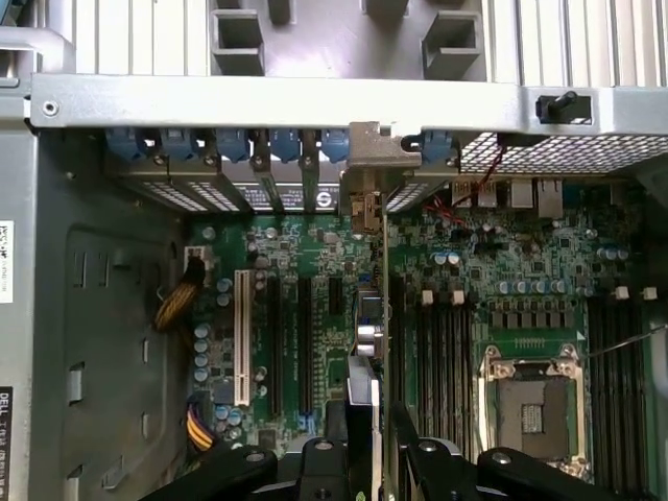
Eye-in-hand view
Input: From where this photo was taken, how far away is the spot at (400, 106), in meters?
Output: 0.133 meters
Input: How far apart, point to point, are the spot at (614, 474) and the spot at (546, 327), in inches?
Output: 4.4 inches
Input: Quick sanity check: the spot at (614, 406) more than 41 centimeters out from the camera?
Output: no
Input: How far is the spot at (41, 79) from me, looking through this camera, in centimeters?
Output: 12.5 centimeters
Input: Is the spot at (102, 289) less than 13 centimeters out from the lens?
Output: no
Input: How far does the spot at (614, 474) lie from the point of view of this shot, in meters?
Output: 0.280 meters
